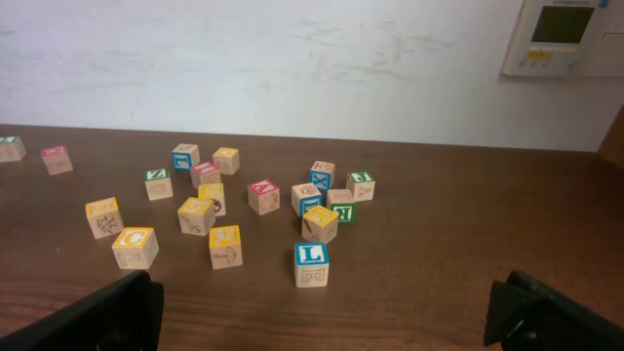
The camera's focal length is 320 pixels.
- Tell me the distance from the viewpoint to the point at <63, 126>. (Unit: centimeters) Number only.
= 64.1
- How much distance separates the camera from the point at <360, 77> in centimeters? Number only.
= 57.9
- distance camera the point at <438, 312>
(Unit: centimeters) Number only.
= 29.1
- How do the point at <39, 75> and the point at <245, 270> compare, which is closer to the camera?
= point at <245, 270>
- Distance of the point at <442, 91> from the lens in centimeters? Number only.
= 58.7
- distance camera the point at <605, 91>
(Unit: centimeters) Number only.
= 57.9
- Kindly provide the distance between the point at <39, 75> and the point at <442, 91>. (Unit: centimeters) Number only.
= 75.6
